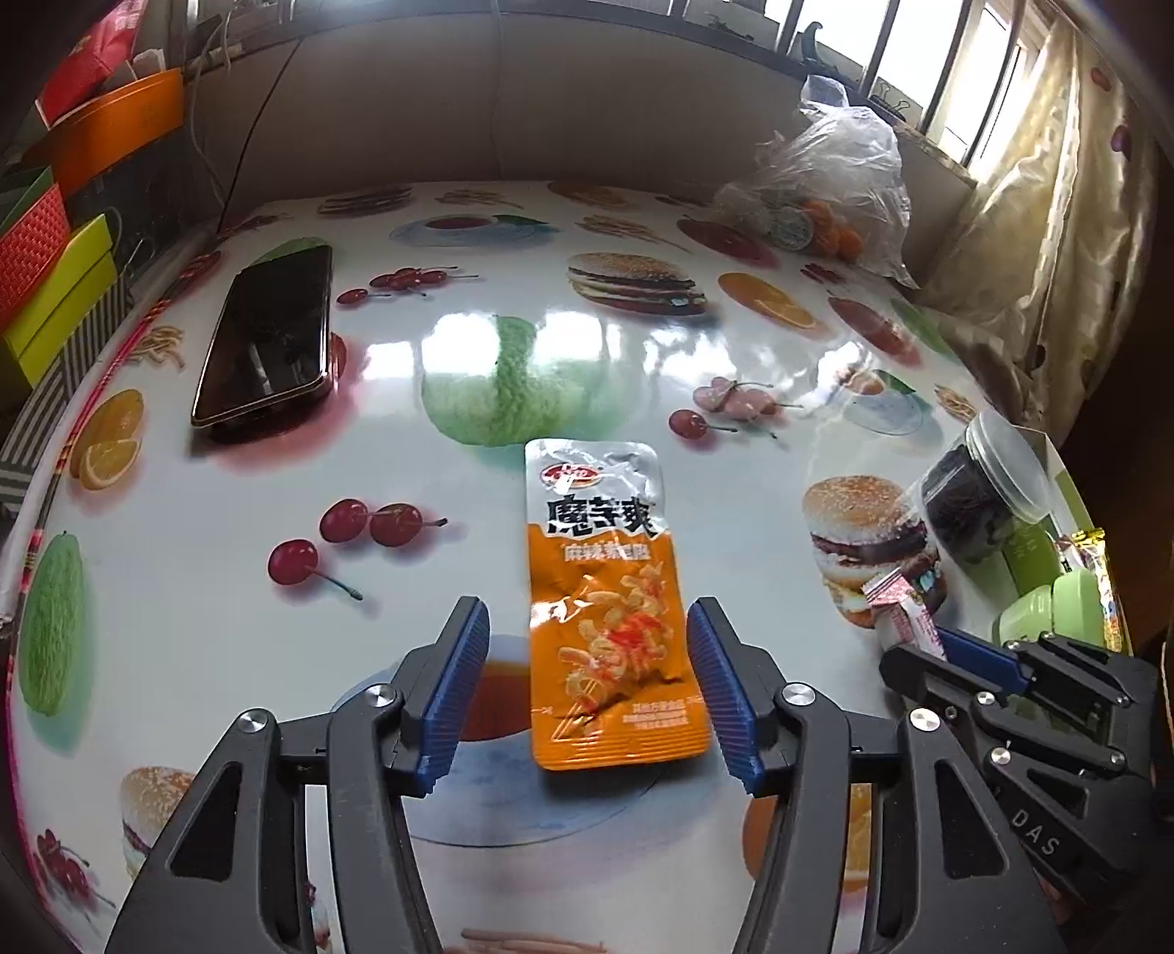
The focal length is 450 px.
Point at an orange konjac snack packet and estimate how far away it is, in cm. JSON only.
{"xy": [613, 687], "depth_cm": 12.5}
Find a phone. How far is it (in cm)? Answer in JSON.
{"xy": [266, 359], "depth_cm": 17.5}
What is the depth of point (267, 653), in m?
0.116
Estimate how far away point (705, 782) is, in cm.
11.7
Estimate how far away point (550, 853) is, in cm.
9.9
